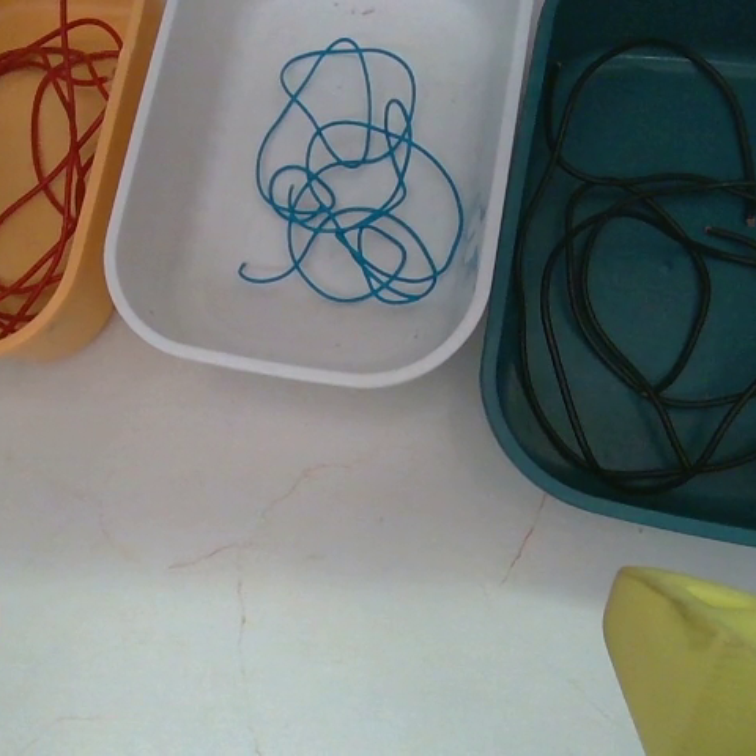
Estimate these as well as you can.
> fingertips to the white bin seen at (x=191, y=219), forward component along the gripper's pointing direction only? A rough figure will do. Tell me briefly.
10 inches.
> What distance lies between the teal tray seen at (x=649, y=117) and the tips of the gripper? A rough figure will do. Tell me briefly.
Something like 12 inches.
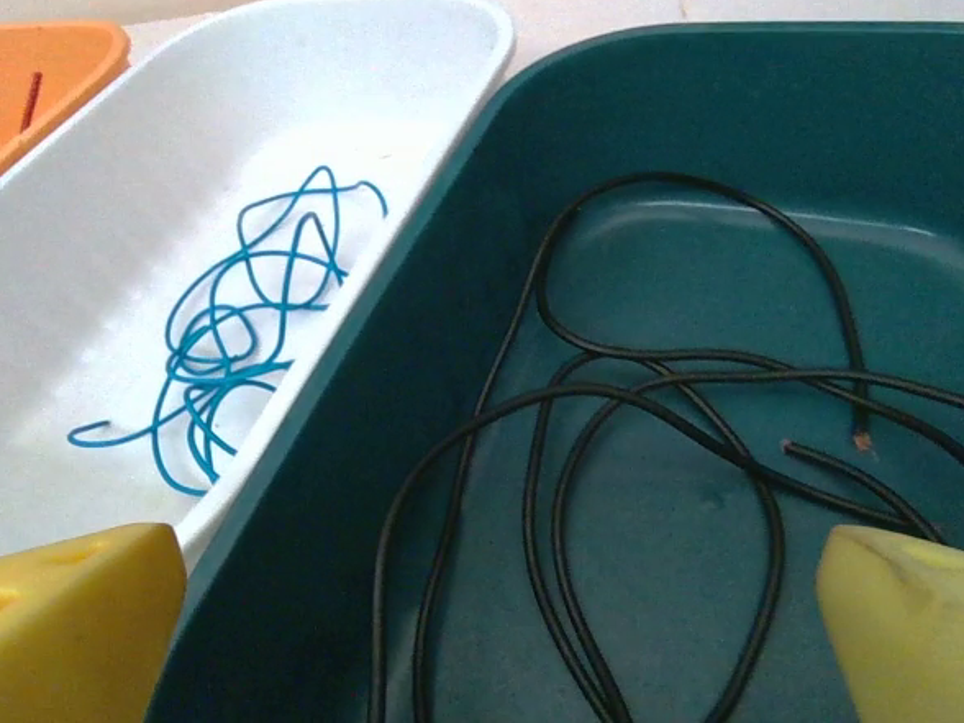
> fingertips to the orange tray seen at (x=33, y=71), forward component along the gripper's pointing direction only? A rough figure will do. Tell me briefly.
12 inches.
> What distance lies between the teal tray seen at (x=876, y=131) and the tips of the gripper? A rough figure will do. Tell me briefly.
Something like 7 inches.
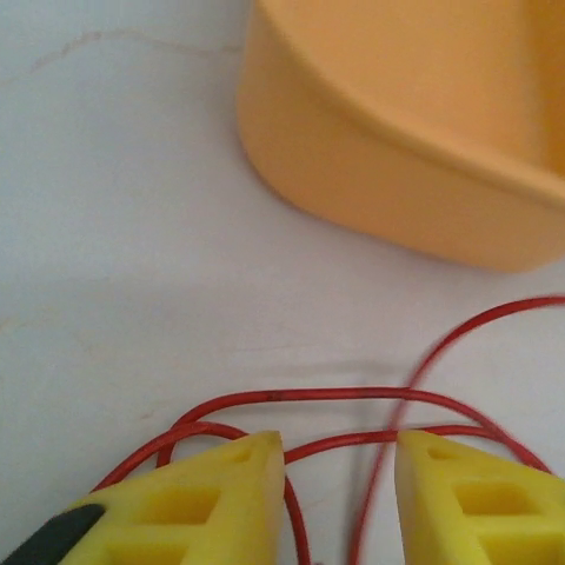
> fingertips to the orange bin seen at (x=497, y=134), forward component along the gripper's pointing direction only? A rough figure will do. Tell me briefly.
6 inches.
